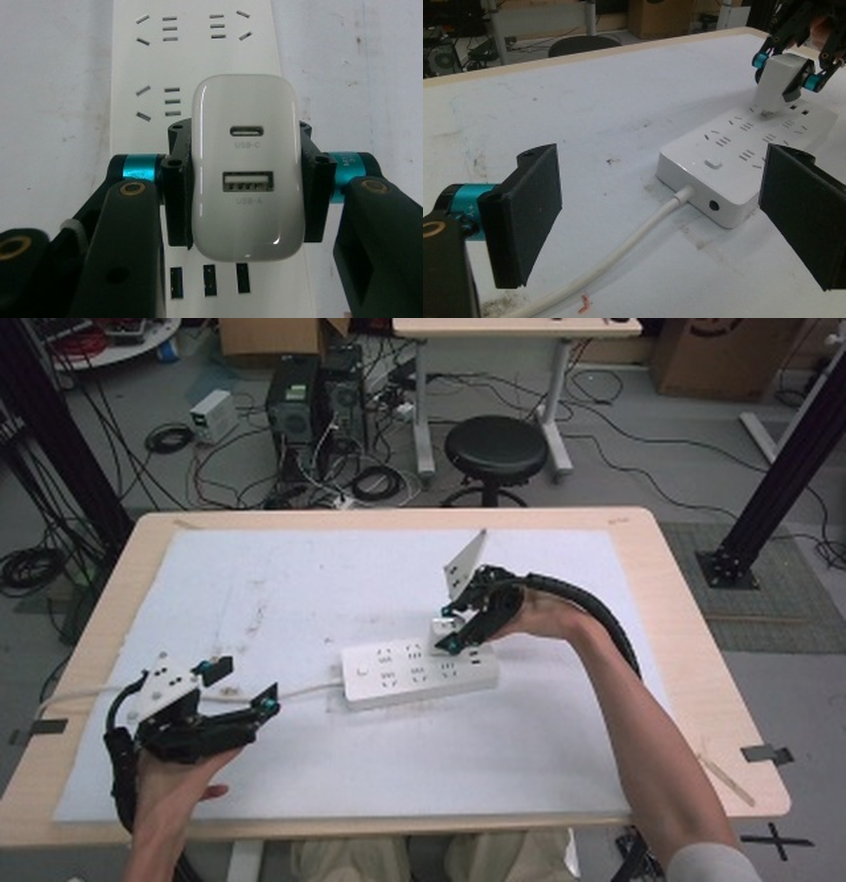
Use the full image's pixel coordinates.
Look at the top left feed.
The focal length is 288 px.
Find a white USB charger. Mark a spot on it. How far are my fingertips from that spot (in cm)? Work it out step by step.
Where the fingertips would meet: at (236, 175), depth ≈ 11.2 cm
White USB charger: at (245, 170), depth ≈ 8.8 cm
Forward = object depth − fingertip depth = 8.8 − 11.2 = -2.4 cm
Right of the fingertips ≈ 0.1 cm
Down from the fingertips ≈ -0.3 cm
Distance = √(forward² + right² + down²) = √((-2.4)² + 0.1² + (-0.3)²) = 2.4 cm
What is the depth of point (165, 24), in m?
0.152
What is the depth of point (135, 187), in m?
0.077
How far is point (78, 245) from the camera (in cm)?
6.8
